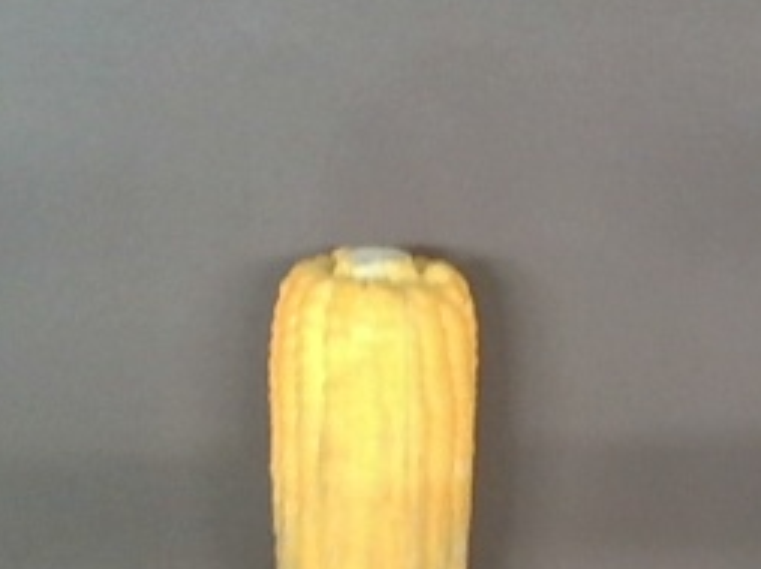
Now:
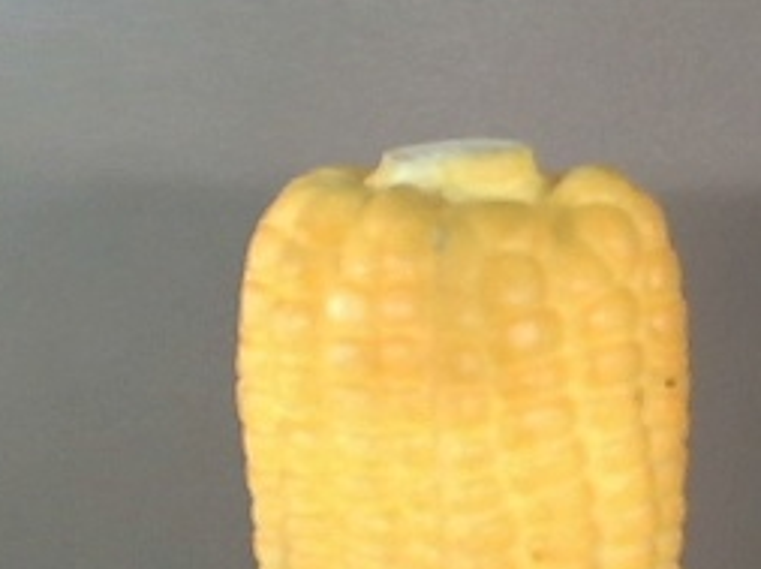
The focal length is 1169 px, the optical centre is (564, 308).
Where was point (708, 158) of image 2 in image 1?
[443, 208]
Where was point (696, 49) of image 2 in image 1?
[428, 129]
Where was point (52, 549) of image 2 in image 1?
out of view
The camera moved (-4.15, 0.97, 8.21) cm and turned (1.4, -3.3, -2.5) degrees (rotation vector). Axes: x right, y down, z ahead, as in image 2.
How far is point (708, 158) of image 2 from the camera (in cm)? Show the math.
In image 1: (443, 208)
Lens distortion: small
Corrected for the turn = (443, 208) rotated by (-1.4, 3.3, 2.5) degrees = (515, 233)
Shift in x = 515 − 708 = -193 px
Pixels from centre = 515 − 564 = -49 px
Depth = (focal length × move right − pixels from centre × move ahead) ÷ shift = (1169 × (-4.15) − (-49) × 8.21) ÷ (-193) = (-4851.35 − (-402.29)) ÷ (-193) = -4449.06 ÷ (-193) = 23.1 cm
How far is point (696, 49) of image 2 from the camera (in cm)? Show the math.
In image 1: (428, 129)
Lens distortion: small
Corrected for the turn = (428, 129) rotated by (-1.4, 3.3, 2.5) degrees = (503, 155)
Shift in x = 503 − 696 = -193 px
Pixels from centre = 503 − 564 = -61 px
Depth = (focal length × move right − pixels from centre × move ahead) ÷ shift = (1169 × (-4.15) − (-61) × 8.21) ÷ (-193) = (-4851.35 − (-500.81)) ÷ (-193) = -4350.54 ÷ (-193) = 22.5 cm
